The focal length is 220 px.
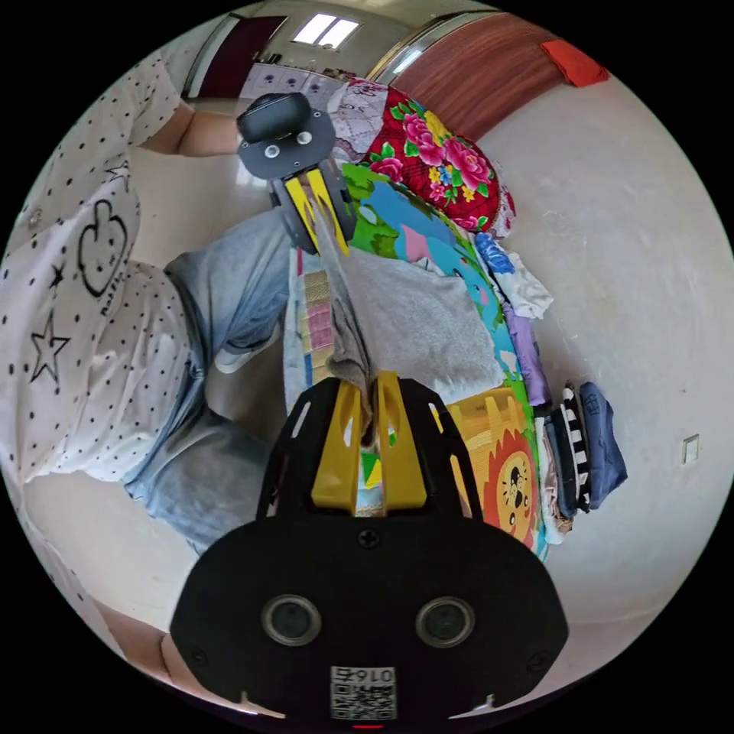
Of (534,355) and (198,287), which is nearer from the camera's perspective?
(198,287)

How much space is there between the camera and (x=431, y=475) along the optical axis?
0.065 m

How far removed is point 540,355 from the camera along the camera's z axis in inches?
42.89

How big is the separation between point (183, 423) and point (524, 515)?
1035 mm

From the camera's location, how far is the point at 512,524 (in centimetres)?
47.7

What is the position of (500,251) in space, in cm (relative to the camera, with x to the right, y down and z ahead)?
(67.5, -63.9, 89.3)

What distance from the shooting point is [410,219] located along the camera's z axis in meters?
0.686

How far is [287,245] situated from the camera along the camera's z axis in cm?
54.1

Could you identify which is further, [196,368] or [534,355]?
[534,355]

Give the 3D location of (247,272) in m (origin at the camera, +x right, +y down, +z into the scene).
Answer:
(-0.332, -0.276, 0.492)

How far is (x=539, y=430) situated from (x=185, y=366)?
122.4 cm

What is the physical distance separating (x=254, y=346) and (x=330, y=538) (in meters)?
0.963

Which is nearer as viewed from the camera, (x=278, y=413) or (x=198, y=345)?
(x=198, y=345)

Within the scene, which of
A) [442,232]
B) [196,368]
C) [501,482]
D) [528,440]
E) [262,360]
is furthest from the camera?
[262,360]

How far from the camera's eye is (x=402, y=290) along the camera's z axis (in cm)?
44.4

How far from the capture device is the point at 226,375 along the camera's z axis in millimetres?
877

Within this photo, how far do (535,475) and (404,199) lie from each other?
1.256 m

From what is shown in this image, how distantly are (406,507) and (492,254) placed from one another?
1.210 meters

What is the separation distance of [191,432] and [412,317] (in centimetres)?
54.8

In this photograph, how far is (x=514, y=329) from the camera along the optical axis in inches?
33.47

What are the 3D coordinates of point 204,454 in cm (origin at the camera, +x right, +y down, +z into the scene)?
(-35.9, 17.2, 36.8)

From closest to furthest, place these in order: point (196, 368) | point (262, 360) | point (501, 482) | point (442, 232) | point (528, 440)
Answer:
point (196, 368), point (501, 482), point (528, 440), point (442, 232), point (262, 360)

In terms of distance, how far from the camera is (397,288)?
436 millimetres
